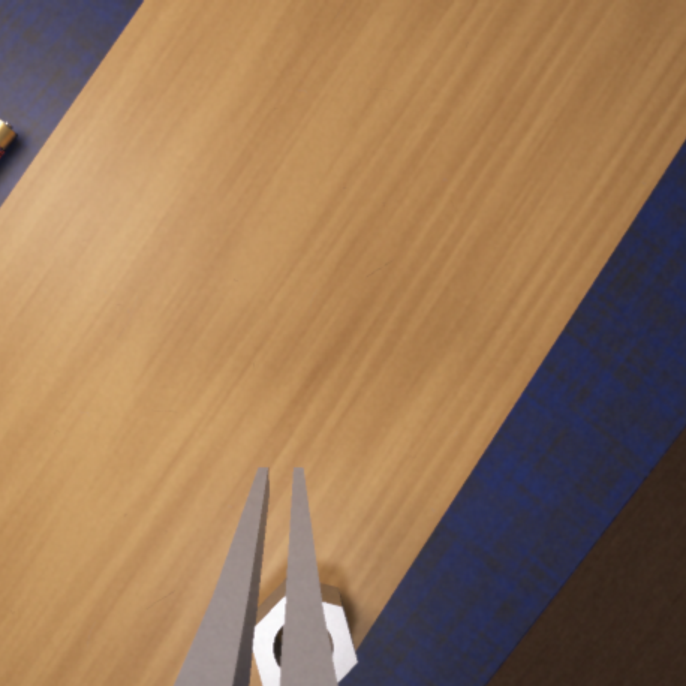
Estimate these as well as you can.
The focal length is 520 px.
sideways and up-down gripper shift to the nut - 5 mm to the left; 74 mm down.
end effector lateral offset to the spot at (647, 268) - 161 mm to the right.
required vertical end effector shift to the spot at (647, 268), wrist frame - 51 mm up.
sensor-to-nut distance - 208 mm.
forward TCP travel left to the spot at (647, 268) - 92 mm.
